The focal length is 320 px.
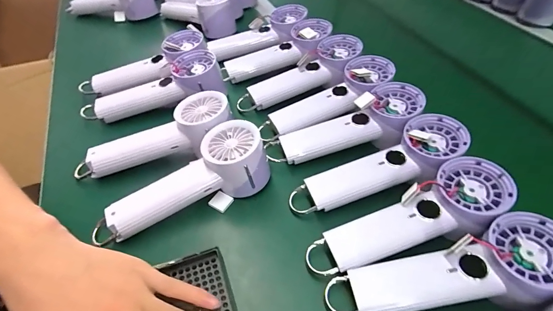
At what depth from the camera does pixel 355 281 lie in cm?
27.6

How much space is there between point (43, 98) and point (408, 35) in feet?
2.19

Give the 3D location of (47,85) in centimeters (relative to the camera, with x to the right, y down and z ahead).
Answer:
(-41.0, -12.5, 56.7)

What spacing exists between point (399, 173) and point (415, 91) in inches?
4.63

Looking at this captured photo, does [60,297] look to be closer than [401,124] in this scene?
Yes

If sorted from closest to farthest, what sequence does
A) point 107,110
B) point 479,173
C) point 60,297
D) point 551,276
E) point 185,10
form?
point 60,297
point 551,276
point 479,173
point 107,110
point 185,10

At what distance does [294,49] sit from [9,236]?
1.355 ft

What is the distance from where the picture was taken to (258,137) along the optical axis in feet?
1.09

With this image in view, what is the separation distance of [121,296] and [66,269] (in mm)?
44

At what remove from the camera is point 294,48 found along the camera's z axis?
49.7 centimetres

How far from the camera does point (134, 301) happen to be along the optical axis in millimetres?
237

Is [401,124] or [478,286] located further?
[401,124]

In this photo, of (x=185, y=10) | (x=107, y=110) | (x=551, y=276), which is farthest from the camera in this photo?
(x=185, y=10)

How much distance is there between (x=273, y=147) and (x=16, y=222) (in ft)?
0.83

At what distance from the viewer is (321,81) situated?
464 mm

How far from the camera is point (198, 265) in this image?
29.1 cm

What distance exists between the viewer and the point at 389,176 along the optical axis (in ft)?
1.10

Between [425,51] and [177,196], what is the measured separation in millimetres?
510

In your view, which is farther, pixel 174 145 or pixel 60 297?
pixel 174 145

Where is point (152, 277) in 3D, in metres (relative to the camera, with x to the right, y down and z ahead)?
(-0.100, 0.098, 0.256)

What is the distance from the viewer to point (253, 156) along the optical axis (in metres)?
0.32

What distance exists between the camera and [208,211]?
1.151 feet

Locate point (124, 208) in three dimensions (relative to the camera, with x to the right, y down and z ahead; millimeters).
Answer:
(-151, 52, 315)
